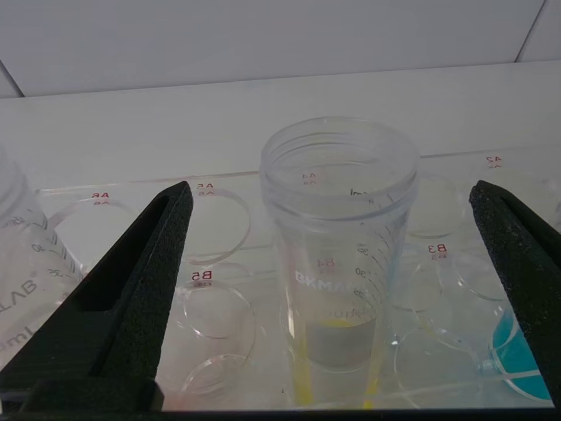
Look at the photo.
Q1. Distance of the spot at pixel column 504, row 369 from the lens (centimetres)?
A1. around 15.5 cm

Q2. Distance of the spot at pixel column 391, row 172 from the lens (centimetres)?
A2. around 22.4 cm

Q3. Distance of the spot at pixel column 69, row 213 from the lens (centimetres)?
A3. around 21.8 cm

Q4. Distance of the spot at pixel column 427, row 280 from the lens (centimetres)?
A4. around 18.2 cm

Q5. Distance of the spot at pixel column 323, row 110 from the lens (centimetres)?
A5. around 26.4 cm

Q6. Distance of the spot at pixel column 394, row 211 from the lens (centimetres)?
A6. around 20.2 cm

